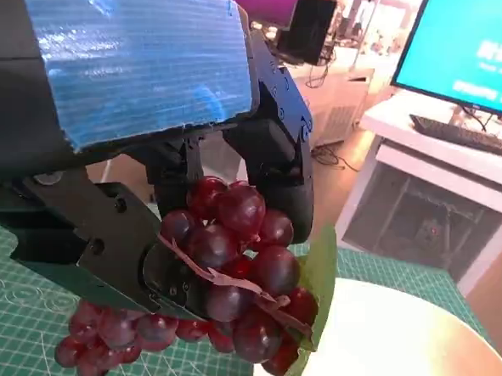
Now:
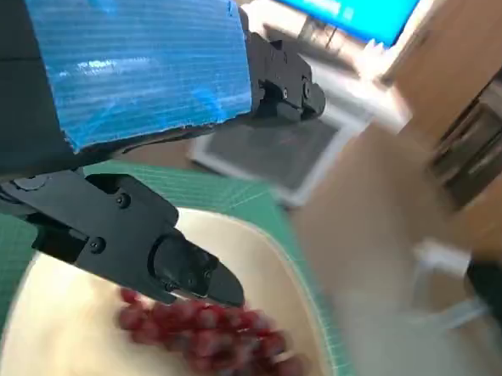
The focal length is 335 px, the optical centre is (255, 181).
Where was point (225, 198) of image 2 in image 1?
[397, 281]
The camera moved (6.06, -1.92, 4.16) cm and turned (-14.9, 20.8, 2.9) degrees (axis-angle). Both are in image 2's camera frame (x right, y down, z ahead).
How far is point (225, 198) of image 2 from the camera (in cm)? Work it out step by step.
Same point in image 1: (397, 281)
Lens distortion: small
Without the rotation = (397, 281) rotated by (14.9, -20.8, -2.9) degrees = (267, 183)
Disparity in x = 267 - 225 = 42 px
Pixels from centre = 267 - 255 = 12 px
Depth = (focal length · move right - pixels from centre · move ahead) / disparity = (335 · 6.06 - 12 · 4.16) / 42 = (2030.1 - 49.92) / 42 = 1980.18 / 42 = 47.1 cm
